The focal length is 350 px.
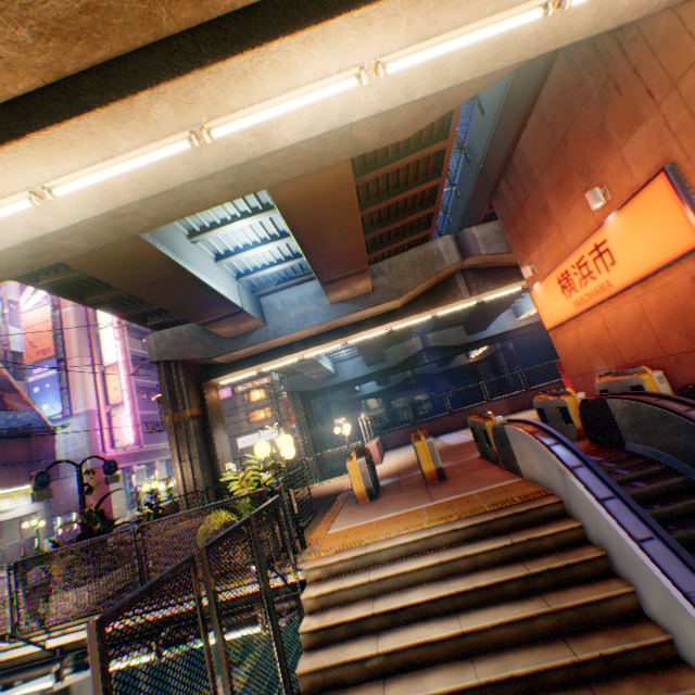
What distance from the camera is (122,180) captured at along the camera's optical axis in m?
5.18

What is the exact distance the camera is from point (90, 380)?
28.0 metres

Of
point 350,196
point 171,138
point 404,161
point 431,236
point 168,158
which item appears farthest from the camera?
point 431,236

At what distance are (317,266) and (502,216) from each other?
24.7 ft

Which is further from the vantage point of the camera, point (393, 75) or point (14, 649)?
point (14, 649)

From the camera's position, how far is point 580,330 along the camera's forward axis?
10.9m

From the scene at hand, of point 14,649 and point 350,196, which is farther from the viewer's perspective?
point 350,196

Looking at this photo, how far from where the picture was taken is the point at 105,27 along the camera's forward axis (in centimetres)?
395

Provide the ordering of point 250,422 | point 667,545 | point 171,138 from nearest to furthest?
1. point 667,545
2. point 171,138
3. point 250,422

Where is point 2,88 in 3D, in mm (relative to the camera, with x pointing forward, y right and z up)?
(4211, -4178, 3138)

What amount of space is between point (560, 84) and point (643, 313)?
5.95 metres

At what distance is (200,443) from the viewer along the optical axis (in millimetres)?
16969

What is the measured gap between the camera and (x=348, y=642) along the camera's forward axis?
438 centimetres

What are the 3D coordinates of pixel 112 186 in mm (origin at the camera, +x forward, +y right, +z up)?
(5227, -3536, 2425)

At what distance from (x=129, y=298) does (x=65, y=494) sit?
21.1 m

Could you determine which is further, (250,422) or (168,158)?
(250,422)

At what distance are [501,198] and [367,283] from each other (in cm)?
619

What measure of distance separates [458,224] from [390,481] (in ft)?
47.2

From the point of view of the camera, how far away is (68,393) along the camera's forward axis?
27156mm

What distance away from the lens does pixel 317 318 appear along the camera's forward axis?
54.3 feet

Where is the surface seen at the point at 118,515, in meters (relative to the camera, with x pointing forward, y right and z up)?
(35.53, -23.37, -17.15)

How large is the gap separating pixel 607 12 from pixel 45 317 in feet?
119

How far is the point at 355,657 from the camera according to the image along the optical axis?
408cm
